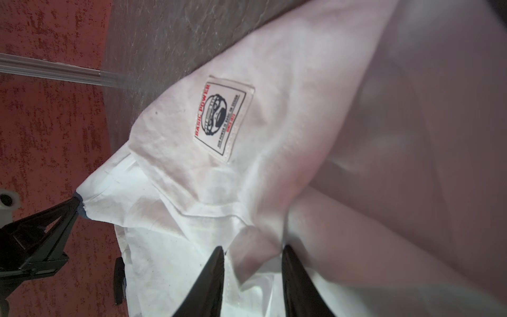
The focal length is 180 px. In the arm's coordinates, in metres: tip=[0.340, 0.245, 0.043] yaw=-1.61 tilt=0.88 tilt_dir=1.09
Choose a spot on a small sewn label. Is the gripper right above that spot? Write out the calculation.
Small sewn label: pixel (226, 98)
Going straight down, the gripper lands at: (281, 234)
Offset right in the picture ~ -0.025 m
Offset up in the picture ~ 0.080 m
Picture right, in the arm's axes = (cos(yaw), sin(yaw)) = (cos(-1.61), sin(-1.61)) = (-0.039, -0.999)
Picture up, in the arm's axes = (-sin(yaw), cos(yaw)) = (0.999, -0.039)
Move = offset right * picture right + offset up * picture up = -0.025 * (-0.039, -0.999) + 0.080 * (0.999, -0.039) = (0.081, 0.022) m
Target = tip + move = (0.340, 0.245) + (0.081, 0.022) = (0.421, 0.267) m
Length of the move = sqrt(0.081**2 + 0.022**2) = 0.084 m
Lined up (within 0.02 m)? 0.084 >= 0.02, so no
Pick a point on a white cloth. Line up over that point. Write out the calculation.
White cloth: pixel (386, 210)
Going straight down, the gripper lands at: (281, 234)
Offset right in the picture ~ 0.052 m
Offset up in the picture ~ 0.031 m
Picture right, in the arm's axes = (cos(yaw), sin(yaw)) = (cos(-1.61), sin(-1.61)) = (-0.039, -0.999)
Picture up, in the arm's axes = (-sin(yaw), cos(yaw)) = (0.999, -0.039)
Move = offset right * picture right + offset up * picture up = 0.052 * (-0.039, -0.999) + 0.031 * (0.999, -0.039) = (0.029, -0.053) m
Target = tip + move = (0.340, 0.245) + (0.029, -0.053) = (0.369, 0.192) m
Length of the move = sqrt(0.029**2 + (-0.053)**2) = 0.060 m
Lined up before the move (within 0.02 m)? 0.060 >= 0.02, so no
